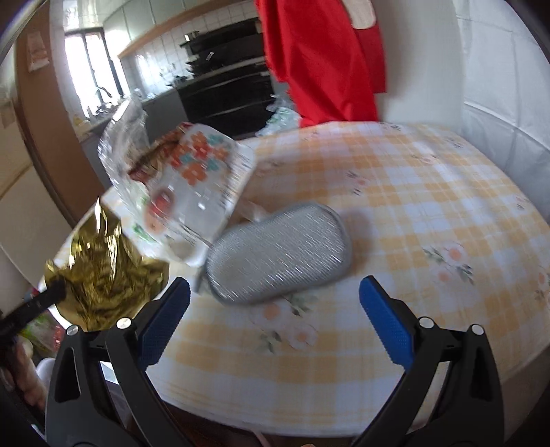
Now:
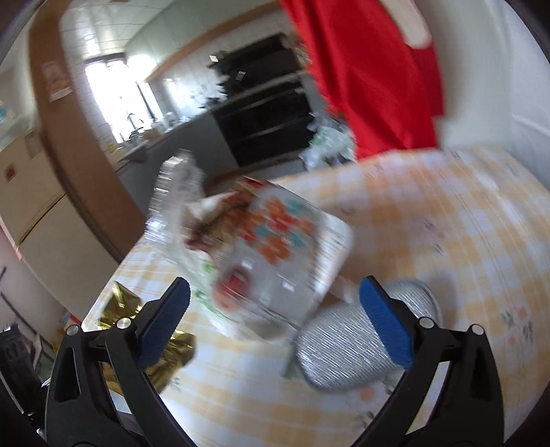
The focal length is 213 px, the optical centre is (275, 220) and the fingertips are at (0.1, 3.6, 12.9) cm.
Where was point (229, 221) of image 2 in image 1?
[163, 152]
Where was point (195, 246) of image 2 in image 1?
[136, 175]
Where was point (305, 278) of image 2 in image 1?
[217, 197]
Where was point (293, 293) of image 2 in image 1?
[206, 211]
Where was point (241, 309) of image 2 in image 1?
[165, 229]
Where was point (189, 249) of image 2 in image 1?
[131, 178]
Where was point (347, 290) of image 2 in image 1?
[257, 213]
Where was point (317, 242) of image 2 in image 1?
[229, 166]
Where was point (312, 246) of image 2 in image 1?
[225, 169]
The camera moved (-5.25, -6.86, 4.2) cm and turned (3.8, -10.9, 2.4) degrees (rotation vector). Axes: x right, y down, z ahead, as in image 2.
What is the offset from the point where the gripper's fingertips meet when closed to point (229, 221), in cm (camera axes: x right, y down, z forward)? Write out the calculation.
In image 1: (163, 152)
Lens distortion: too large to triangulate
Depth by eye: about 23.2 cm
Right of the camera = (x - centre x) * depth / focal length = (229 - 275) * 23.2 / 213 = -5.0 cm
Down from the camera = (y - centre y) * depth / focal length = (221 - 220) * 23.2 / 213 = 0.1 cm
Offset = (right, down, depth) - fingertips = (-5.0, 0.1, 23.2) - (0.1, 3.6, 12.9) = (-5.1, -3.5, 10.3) cm
Would the fingertips close on that exact spot? no
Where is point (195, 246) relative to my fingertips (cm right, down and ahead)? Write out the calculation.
In image 1: (136, 175)
Lens distortion: too large to triangulate
Depth by eye: about 23.2 cm
Right of the camera: about -9.2 cm
Down from the camera: about 3.0 cm
Offset = (right, down, depth) - fingertips = (-9.2, 3.0, 23.2) - (0.1, 3.6, 12.9) = (-9.3, -0.6, 10.3) cm
Would the fingertips close on that exact spot? no
